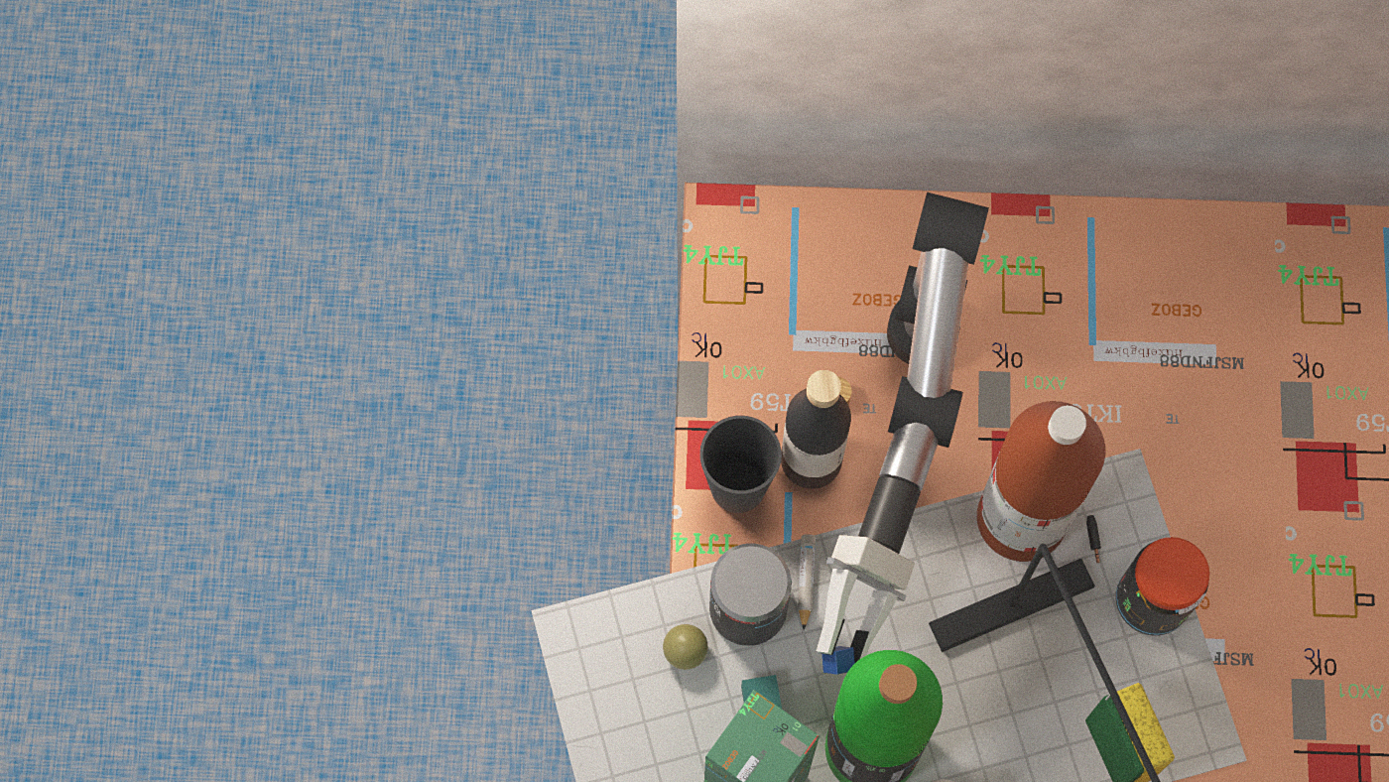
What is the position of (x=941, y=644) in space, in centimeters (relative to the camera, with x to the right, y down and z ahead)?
(23.3, 23.9, 243.5)

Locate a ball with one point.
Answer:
(685, 646)

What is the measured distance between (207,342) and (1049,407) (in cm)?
151.1

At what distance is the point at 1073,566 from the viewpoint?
8.064 ft

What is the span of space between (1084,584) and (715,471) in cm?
36.8

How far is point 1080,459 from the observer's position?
7.299ft

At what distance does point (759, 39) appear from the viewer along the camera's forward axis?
243.2 cm

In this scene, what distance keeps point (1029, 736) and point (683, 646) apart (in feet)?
1.105

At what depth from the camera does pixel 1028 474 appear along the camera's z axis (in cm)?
224.4

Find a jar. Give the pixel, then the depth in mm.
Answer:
[1163,586], 2348 mm

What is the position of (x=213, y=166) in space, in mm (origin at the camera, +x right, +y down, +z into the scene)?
(-652, -305, 3496)

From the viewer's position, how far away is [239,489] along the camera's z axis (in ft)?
11.014

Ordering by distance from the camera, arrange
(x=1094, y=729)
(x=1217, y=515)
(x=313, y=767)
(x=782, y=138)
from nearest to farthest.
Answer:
(x=1094, y=729) < (x=1217, y=515) < (x=782, y=138) < (x=313, y=767)

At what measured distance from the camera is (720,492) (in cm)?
240.3

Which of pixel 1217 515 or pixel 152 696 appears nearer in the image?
pixel 1217 515

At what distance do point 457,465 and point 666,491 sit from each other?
275 millimetres

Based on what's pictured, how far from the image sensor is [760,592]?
7.703 ft

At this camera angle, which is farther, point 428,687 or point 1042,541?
point 428,687

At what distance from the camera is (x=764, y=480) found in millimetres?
2480
